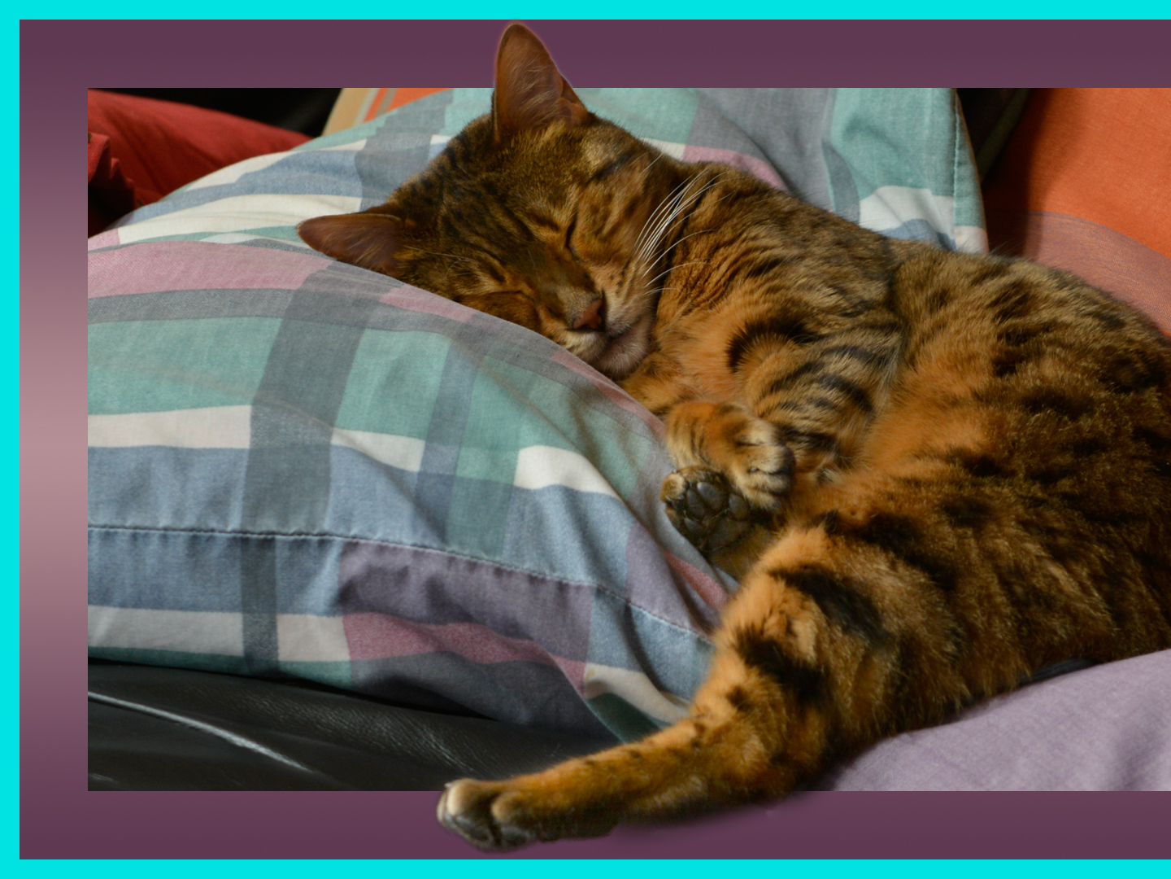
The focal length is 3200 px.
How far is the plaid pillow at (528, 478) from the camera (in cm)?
140.4
